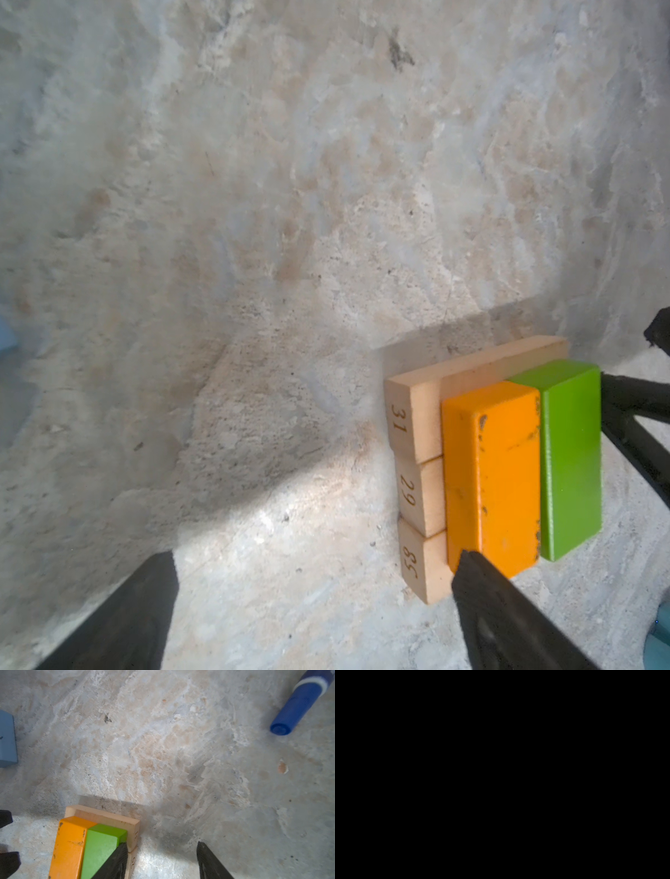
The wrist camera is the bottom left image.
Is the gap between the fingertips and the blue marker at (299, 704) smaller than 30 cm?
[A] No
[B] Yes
[B]
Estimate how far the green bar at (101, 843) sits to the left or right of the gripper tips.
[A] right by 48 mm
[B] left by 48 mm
[B]
